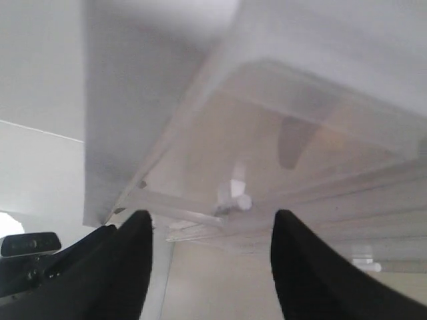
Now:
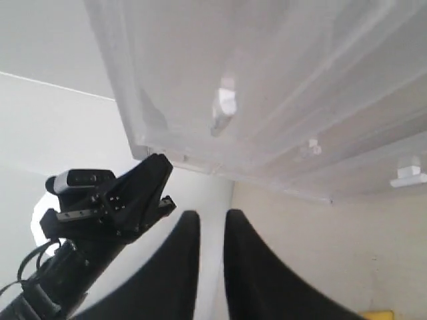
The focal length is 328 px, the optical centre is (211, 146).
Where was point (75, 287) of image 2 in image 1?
out of view
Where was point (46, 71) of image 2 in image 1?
out of view
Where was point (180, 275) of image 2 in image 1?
on the gripper
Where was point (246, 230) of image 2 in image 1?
on the gripper
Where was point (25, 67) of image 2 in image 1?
out of view
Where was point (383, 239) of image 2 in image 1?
hidden
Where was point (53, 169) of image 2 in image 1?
out of view
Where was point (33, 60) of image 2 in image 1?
out of view
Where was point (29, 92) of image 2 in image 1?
out of view
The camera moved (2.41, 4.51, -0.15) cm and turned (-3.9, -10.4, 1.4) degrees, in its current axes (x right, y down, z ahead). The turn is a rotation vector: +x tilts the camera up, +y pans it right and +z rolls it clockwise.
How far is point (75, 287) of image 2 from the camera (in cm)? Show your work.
In image 1: out of view, so can't triangulate
Depth: about 36.1 cm
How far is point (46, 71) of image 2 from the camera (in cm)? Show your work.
In image 1: out of view, so can't triangulate
Depth: about 85.8 cm
